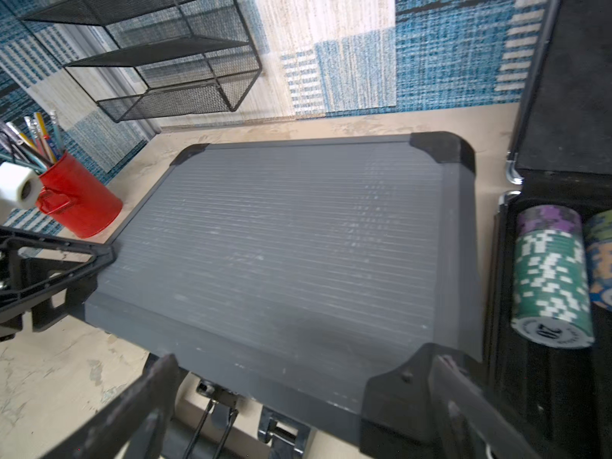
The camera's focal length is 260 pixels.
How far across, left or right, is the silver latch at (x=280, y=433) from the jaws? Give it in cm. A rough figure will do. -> left 2
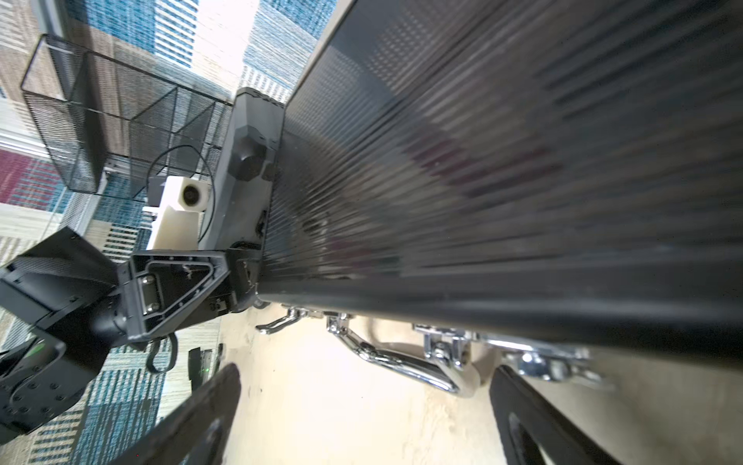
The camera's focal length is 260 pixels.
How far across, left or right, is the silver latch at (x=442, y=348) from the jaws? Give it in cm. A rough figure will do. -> right 3
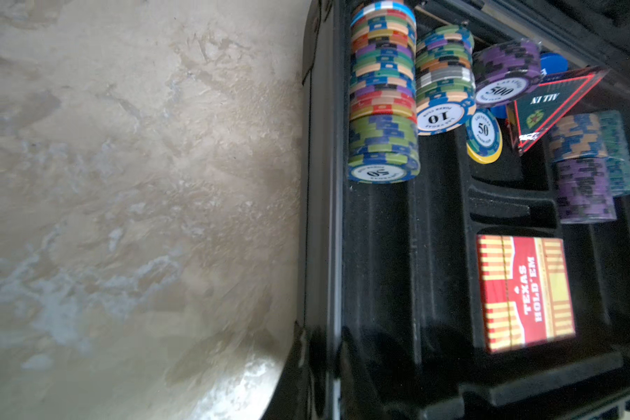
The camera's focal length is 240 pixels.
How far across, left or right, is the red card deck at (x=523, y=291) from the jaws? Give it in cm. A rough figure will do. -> right 13
